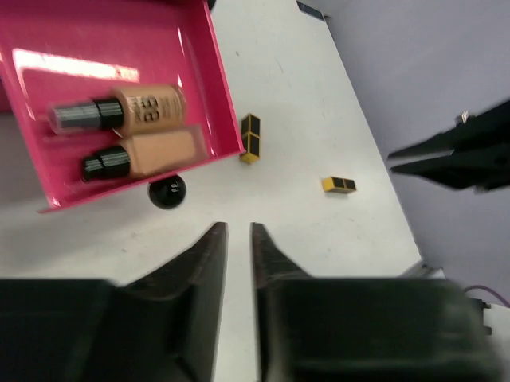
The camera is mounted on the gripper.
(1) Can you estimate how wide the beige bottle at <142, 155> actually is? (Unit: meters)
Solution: Just about 0.030 m.
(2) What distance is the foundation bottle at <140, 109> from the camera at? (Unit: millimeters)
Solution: It's 224 mm away.
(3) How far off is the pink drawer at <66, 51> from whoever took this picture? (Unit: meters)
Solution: Looks like 0.220 m.
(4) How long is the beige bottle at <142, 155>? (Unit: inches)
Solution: It's 3.9 in long.
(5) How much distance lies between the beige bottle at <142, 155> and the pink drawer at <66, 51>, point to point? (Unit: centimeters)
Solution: I'd say 9.1 cm.
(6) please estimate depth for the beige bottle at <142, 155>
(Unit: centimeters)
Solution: Looks like 22.7 cm.
